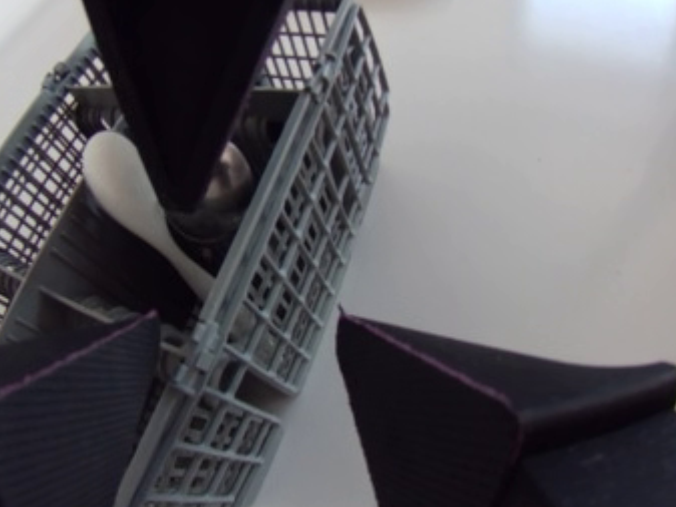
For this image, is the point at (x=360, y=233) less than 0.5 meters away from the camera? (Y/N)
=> Y
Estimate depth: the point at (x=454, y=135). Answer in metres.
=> Around 0.273 meters
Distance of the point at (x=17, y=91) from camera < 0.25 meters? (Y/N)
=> N
